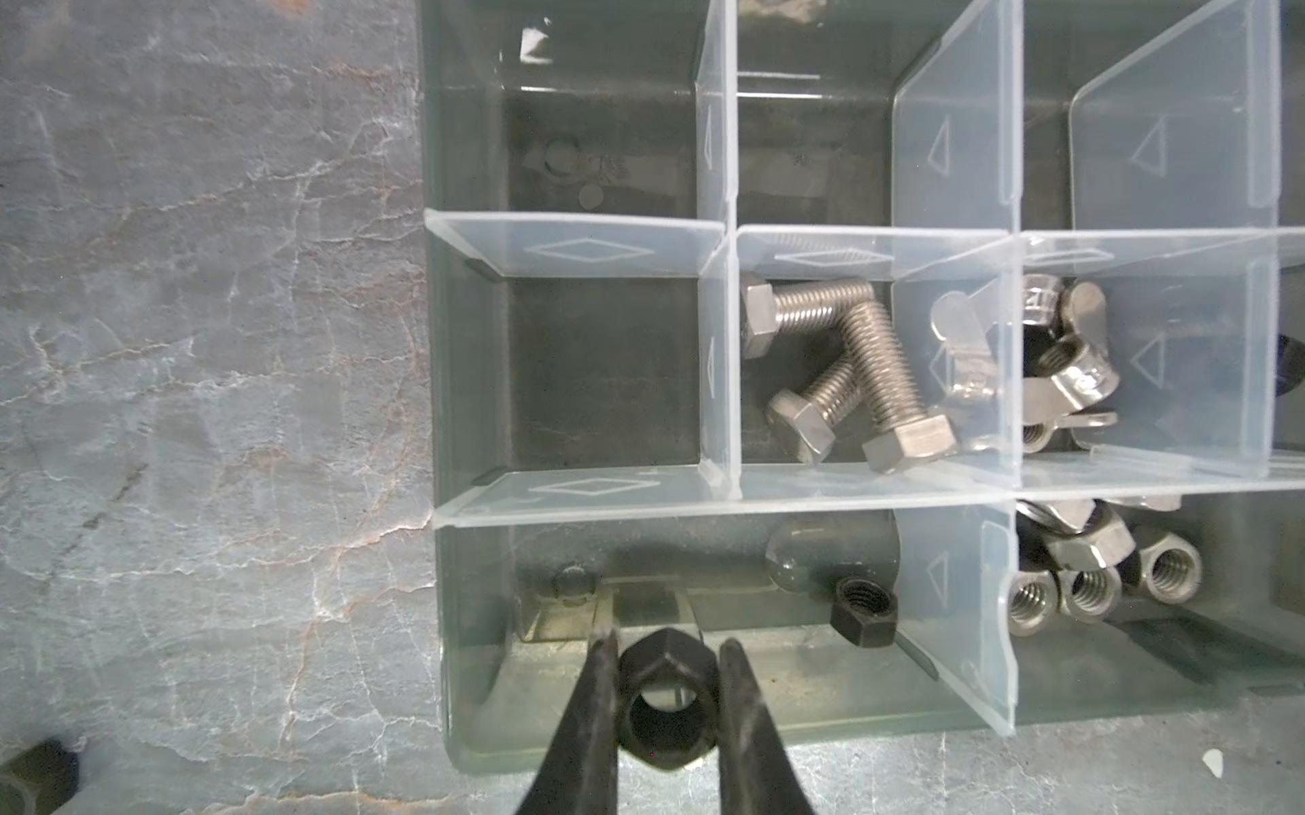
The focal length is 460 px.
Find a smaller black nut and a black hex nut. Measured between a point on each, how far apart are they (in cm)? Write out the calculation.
Smaller black nut: pixel (863, 612), depth ≈ 15.4 cm
Black hex nut: pixel (668, 737), depth ≈ 9.4 cm
Gap in the image plane ≈ 6.6 cm
Depth gap = 15.4 - 9.4 = 6.0 cm
Total distance = sqrt(gap in the image plane^2 + depth gap^2) = sqrt(6.6^2 + 6.0^2) = 8.9 cm
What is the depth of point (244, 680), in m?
0.159
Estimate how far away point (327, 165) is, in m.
0.156
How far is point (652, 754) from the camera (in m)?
0.091
